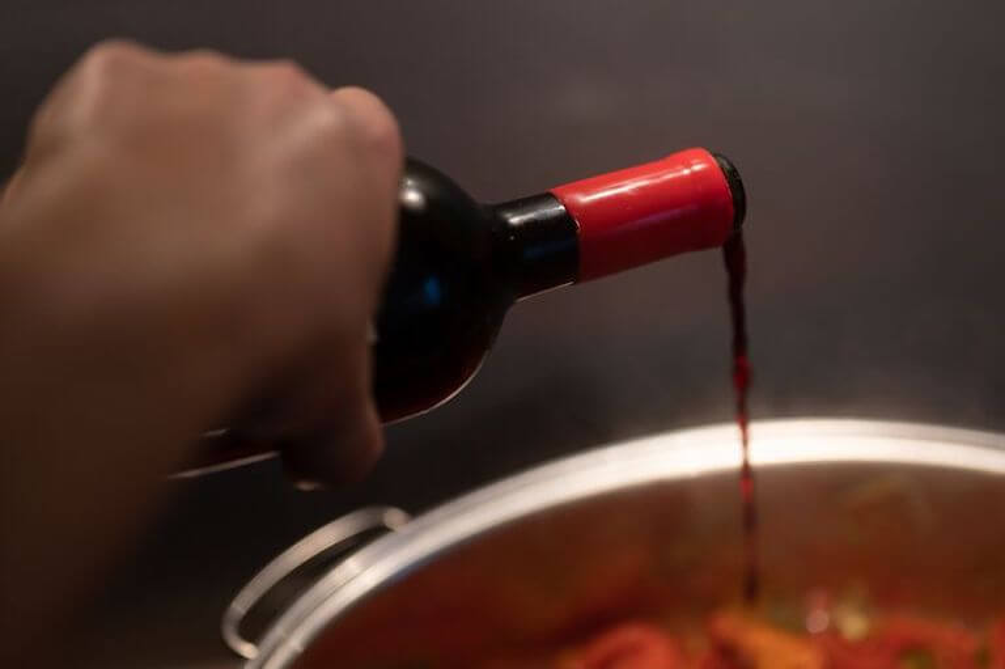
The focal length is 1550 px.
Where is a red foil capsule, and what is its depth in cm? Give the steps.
Position in the image: (651, 211)
Edge pixels: (580, 231), (741, 191)
Span in pixels = √((741 − 580)² + (231 − 191)²) = 166 px
Real span ≈ 5.3 cm
Depth = focal length × real span / span in pixels = 1550 × 5.3 / 166 = 49.5 cm
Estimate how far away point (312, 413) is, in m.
0.405
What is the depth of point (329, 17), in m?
0.676
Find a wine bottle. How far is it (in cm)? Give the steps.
Position in the image: (514, 266)
Edge pixels: (196, 462), (726, 160)
Span in pixels = √((726 − 196)² + (462 − 160)²) = 610 px
Real span ≈ 19.3 cm
Depth = focal length × real span / span in pixels = 1550 × 19.3 / 610 = 49.0 cm
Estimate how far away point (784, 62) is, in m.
0.719
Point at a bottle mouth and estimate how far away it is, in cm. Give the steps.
Position in the image: (734, 190)
Edge pixels: (720, 153), (742, 227)
Span in pixels = √((742 − 720)² + (227 − 153)²) = 77 px
Real span ≈ 2.5 cm
Depth = focal length × real span / span in pixels = 1550 × 2.5 / 77 = 50.3 cm
